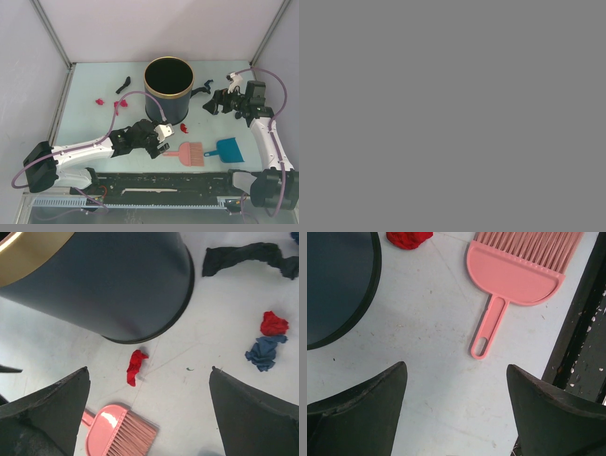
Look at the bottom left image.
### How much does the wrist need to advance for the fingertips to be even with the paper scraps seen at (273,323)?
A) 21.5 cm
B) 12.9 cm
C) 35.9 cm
B) 12.9 cm

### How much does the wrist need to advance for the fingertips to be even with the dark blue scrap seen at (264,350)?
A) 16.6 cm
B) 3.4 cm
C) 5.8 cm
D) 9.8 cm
D) 9.8 cm

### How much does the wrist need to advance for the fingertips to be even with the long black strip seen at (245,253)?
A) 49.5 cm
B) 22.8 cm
B) 22.8 cm

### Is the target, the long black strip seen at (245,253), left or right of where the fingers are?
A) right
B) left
A) right

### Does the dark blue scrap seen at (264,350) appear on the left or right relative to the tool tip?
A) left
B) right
B) right

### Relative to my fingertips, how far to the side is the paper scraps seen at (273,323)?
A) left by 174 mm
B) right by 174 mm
B) right by 174 mm

